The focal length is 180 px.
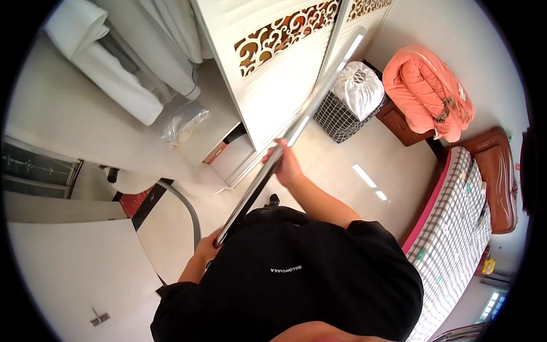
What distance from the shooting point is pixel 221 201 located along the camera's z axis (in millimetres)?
1384

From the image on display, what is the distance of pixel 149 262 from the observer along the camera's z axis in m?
1.308

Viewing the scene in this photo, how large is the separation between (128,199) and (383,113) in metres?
2.797

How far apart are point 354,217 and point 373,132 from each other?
5.667 feet

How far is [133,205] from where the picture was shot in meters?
1.418

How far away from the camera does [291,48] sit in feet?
1.863

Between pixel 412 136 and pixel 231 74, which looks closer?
pixel 231 74

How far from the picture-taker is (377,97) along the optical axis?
988mm

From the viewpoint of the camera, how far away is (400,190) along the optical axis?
4.466ft

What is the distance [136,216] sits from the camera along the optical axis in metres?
1.429

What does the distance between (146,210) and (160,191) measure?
0.281 meters

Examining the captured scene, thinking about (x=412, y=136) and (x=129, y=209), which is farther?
(x=129, y=209)

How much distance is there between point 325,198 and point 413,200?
1.580 meters

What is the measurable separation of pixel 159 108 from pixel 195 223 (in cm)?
81.4

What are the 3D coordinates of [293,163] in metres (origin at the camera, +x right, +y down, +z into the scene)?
(0.070, -0.020, 0.462)

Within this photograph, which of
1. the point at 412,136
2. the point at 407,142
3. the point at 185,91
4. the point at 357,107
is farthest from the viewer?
the point at 407,142

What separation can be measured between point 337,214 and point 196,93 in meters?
0.541

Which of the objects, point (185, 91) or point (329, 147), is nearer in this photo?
point (185, 91)

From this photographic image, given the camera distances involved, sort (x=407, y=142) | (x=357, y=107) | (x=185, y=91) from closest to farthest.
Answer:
(x=185, y=91)
(x=357, y=107)
(x=407, y=142)

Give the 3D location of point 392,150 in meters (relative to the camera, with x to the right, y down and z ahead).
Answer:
(1.359, -0.228, 1.540)

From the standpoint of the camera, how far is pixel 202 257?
47.7 centimetres

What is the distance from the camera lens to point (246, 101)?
27.10 inches

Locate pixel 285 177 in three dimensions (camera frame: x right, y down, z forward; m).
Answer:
(0.048, 0.016, 0.466)
